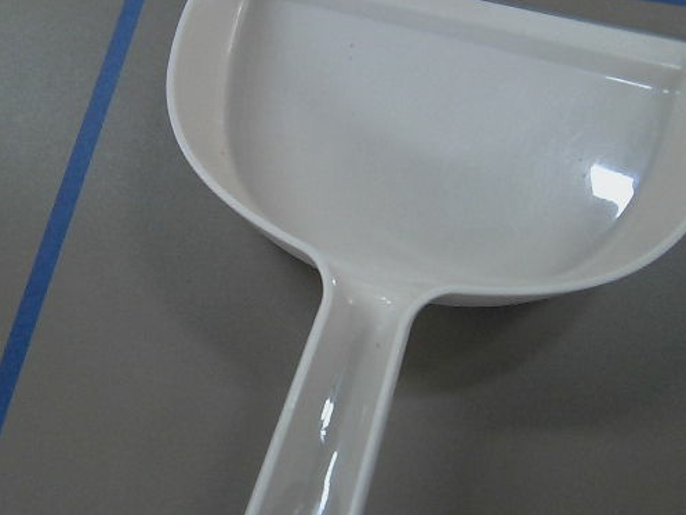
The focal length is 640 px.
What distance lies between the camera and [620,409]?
0.26 metres

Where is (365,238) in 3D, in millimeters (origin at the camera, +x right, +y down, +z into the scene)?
(10, -8, 282)

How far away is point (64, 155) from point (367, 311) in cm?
17.5

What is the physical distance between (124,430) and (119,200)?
10.2 centimetres

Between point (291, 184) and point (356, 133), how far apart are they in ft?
0.13

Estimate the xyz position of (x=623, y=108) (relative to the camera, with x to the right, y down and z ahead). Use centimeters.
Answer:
(12.7, -6.8, 29.4)

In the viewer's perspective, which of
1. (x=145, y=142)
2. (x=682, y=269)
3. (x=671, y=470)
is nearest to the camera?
(x=671, y=470)

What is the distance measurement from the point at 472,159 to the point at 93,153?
176 millimetres

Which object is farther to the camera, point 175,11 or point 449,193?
point 175,11

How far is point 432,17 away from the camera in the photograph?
1.017ft

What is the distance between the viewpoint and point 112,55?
31.4 centimetres

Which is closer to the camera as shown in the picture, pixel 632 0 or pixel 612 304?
pixel 612 304

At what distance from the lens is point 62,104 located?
12.11 inches

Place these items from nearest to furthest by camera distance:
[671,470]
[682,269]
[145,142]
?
[671,470]
[682,269]
[145,142]

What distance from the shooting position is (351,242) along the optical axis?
0.922 ft

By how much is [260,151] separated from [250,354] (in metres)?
0.09

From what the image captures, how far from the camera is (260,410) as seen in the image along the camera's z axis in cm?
26.5

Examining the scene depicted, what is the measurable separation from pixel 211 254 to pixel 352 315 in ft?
0.30

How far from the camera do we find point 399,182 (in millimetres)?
289

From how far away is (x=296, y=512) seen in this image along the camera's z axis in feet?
0.62

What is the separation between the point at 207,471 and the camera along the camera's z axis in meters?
0.26

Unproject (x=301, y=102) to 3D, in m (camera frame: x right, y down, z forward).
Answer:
(-0.019, -0.073, 0.301)
